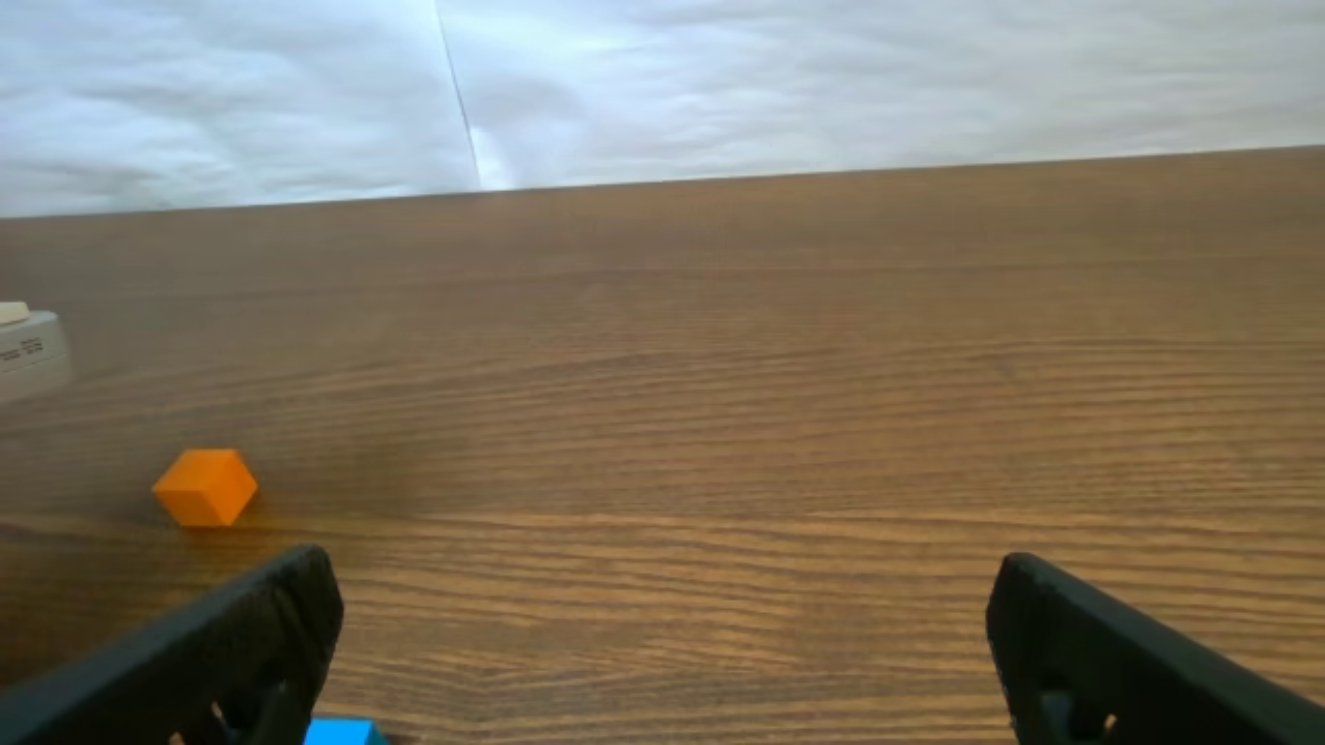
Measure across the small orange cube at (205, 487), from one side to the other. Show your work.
Actual size ≈ 3.6 cm
Opposite edges: (205, 450), (205, 526)
Size in the image = 526 - 450 = 76 px
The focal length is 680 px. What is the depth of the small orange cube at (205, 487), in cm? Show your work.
Depth = focal length * actual size / size in the image = 680 * 3.6 / 76 = 32.2 cm
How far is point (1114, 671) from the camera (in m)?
0.073
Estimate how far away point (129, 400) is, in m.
0.410
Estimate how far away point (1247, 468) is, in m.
0.294
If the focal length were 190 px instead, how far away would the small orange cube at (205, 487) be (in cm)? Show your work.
Depth = focal length * actual size / size in the image = 190 * 3.6 / 76 = 9.0 cm
